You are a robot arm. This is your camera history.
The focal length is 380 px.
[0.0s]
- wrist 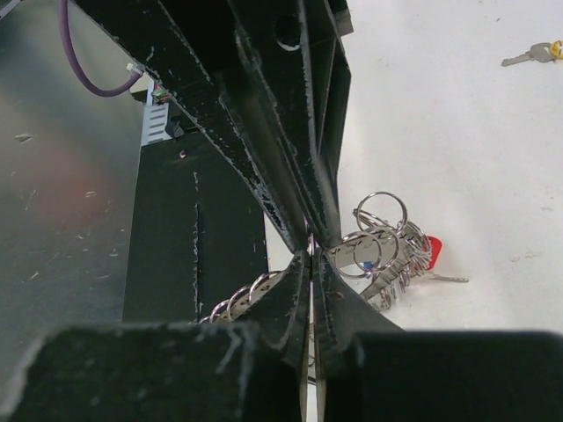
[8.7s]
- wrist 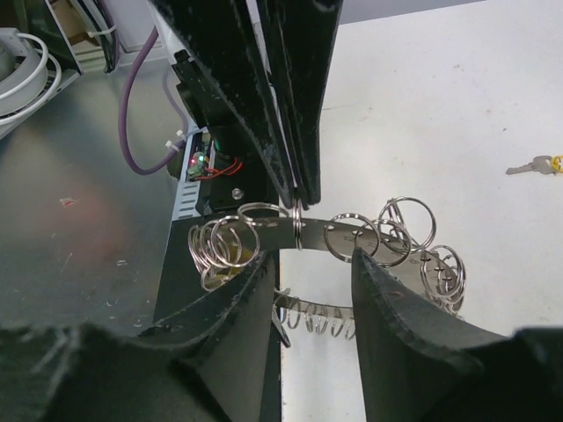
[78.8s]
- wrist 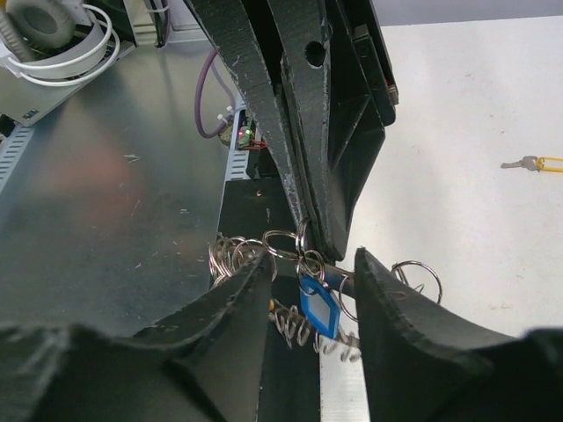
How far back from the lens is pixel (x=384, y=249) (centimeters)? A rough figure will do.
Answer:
44cm.
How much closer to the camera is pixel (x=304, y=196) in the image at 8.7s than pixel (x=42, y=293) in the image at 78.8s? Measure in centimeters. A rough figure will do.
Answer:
34cm.
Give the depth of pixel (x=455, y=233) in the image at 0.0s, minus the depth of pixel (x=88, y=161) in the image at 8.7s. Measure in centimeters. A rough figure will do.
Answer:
-26cm.
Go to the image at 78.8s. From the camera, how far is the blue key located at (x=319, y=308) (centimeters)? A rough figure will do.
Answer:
16cm.
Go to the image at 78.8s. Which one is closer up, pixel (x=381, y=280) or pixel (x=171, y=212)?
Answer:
Pixel (x=381, y=280).
